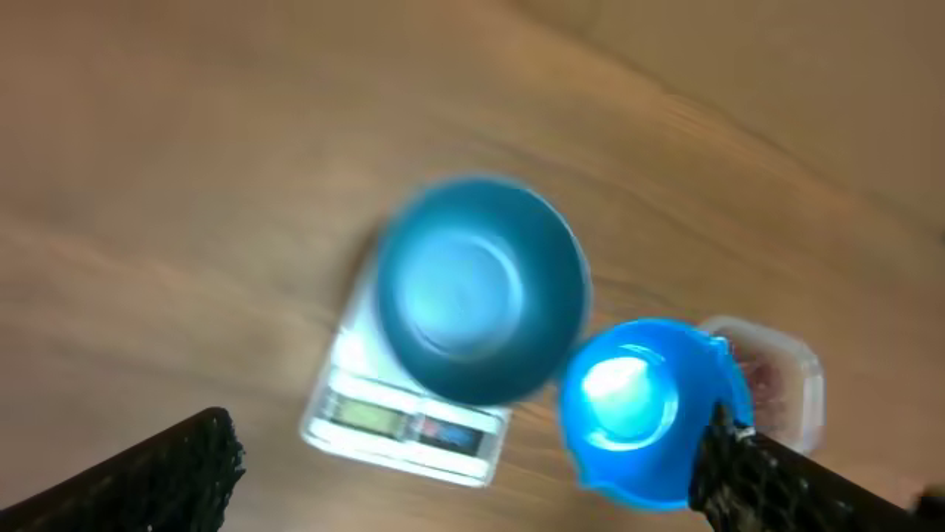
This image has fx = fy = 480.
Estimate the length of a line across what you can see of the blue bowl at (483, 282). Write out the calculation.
True size ≈ 16.5 cm
Opposite edges: (483, 178), (483, 404)
Size in pixels = 404 − 178 = 226 px
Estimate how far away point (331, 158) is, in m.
0.42
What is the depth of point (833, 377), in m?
0.60
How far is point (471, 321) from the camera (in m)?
0.40
